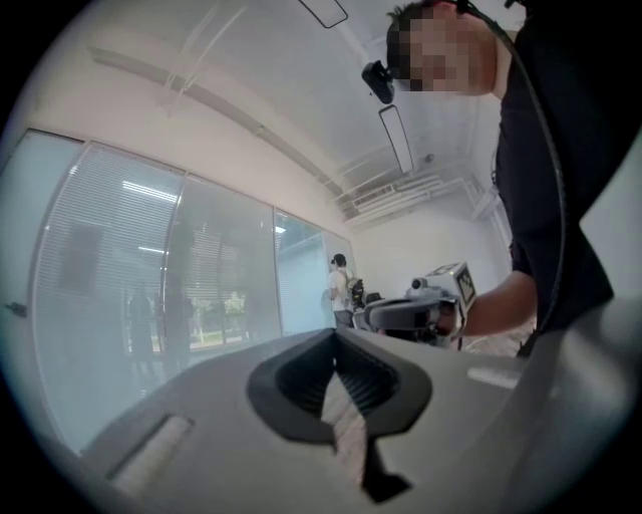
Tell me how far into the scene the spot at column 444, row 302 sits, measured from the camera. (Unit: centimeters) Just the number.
17

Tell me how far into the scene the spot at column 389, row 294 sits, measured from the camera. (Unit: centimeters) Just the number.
279

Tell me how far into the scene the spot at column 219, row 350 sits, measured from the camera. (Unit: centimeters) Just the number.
88

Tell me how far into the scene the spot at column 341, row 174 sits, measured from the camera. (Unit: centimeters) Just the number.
266

